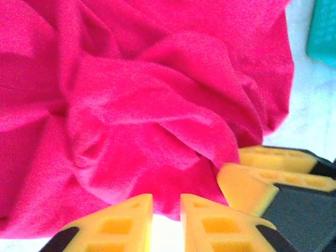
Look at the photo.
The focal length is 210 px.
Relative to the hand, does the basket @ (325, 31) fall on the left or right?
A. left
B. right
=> B
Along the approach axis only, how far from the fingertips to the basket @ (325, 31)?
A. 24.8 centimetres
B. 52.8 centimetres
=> A
